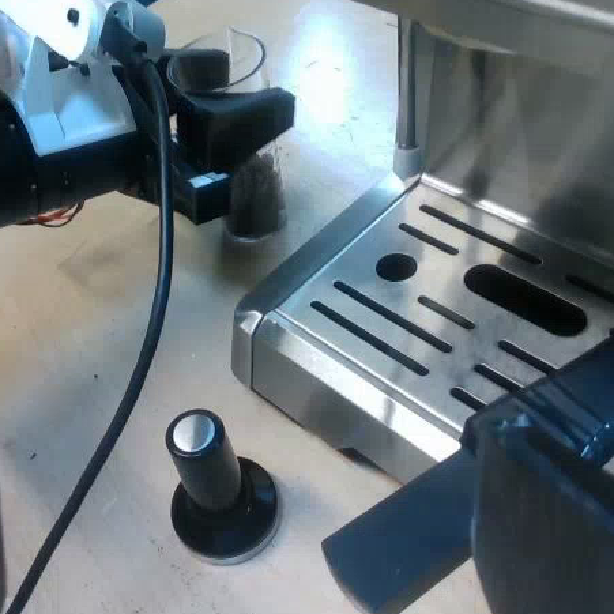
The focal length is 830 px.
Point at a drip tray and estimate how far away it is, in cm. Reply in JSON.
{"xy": [449, 307], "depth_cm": 37.0}
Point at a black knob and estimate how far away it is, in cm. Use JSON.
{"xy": [226, 500], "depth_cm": 36.1}
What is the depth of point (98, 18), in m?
0.337
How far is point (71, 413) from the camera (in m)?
0.445
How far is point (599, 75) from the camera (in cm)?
18.0
